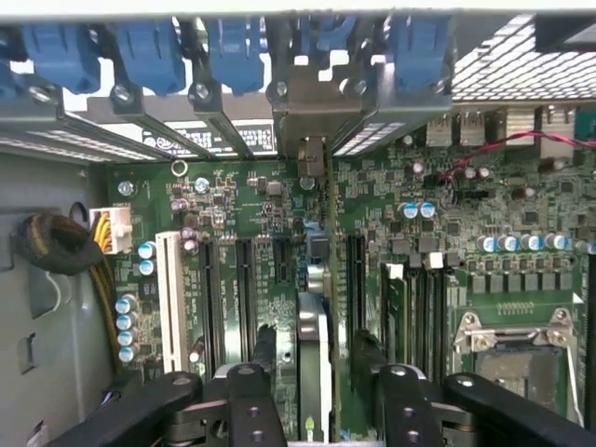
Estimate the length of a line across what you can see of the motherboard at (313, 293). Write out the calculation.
Physical size ~ 26.5 cm
Edges: (124, 304), (584, 278)
Size in the image = sqrt((584 - 124)**2 + (304 - 278)**2) = 461 px
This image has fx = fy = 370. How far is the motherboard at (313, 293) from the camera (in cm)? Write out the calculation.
Depth = focal length * physical size / size in the image = 370 * 26.5 / 461 = 21.3 cm
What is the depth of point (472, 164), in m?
0.205
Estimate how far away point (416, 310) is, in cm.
21.0
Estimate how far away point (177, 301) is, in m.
0.197
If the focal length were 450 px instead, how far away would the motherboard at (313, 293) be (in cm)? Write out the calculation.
Depth = focal length * physical size / size in the image = 450 * 26.5 / 461 = 25.9 cm
